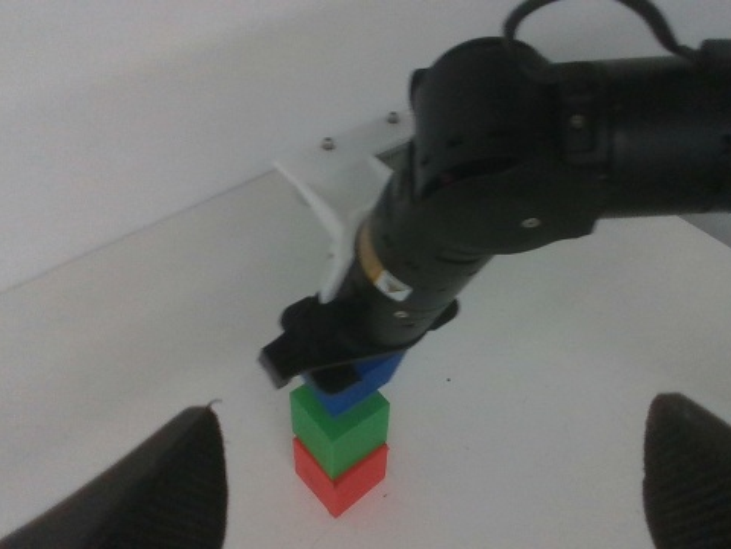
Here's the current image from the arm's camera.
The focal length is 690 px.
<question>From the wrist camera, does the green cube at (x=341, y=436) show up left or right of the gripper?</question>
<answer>left</answer>
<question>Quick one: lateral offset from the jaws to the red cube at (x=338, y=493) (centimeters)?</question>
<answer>5.5 centimeters left</answer>
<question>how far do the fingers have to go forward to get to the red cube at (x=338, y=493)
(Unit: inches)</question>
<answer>12.1 inches</answer>
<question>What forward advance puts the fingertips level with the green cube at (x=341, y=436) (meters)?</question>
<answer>0.280 meters</answer>
